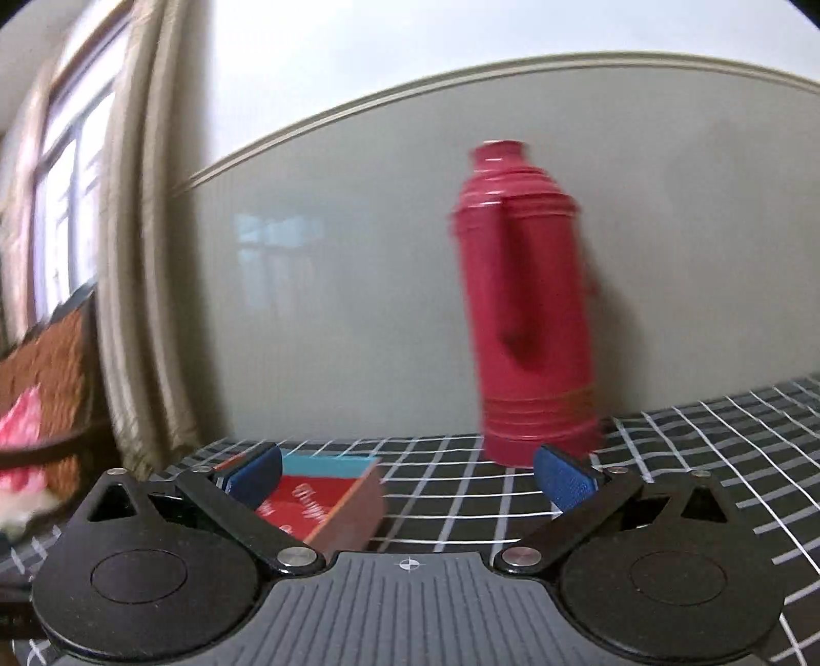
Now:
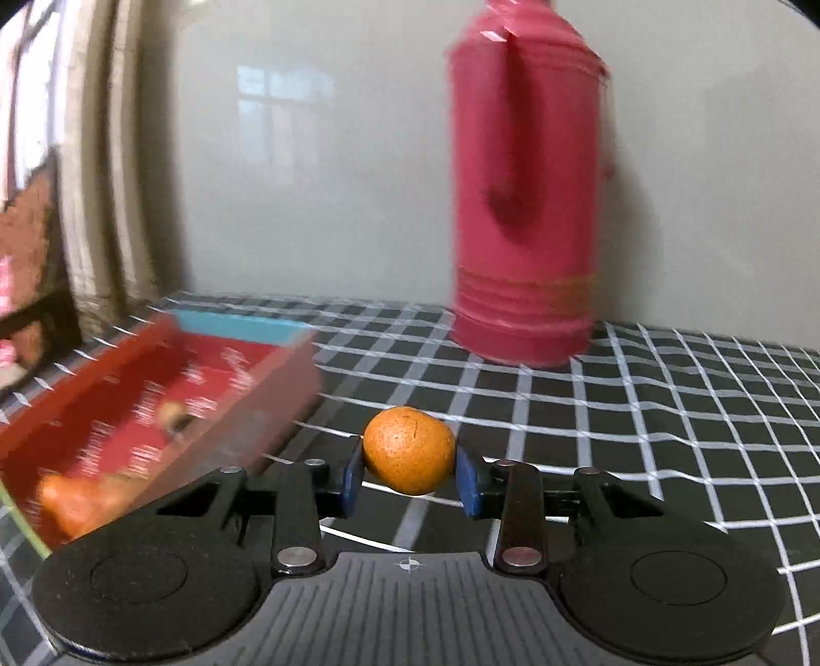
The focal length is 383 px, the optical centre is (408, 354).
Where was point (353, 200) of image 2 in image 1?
[381, 349]
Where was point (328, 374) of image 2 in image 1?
[389, 499]
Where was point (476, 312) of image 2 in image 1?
[504, 431]
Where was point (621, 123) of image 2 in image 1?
[596, 242]
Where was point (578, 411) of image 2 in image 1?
hidden
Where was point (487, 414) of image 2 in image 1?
[529, 509]
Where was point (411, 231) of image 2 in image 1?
[435, 372]
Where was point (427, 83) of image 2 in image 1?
[431, 238]
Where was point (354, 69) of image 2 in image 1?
[367, 230]
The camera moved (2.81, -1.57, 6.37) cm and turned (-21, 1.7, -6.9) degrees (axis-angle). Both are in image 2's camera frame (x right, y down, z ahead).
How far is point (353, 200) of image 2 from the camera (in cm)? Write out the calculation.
In image 1: (381, 349)
Lens distortion: too large to triangulate
Depth ≈ 47.5 cm
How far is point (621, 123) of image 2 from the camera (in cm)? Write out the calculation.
In image 1: (596, 242)
Lens distortion: too large to triangulate
Depth ≈ 32.8 cm
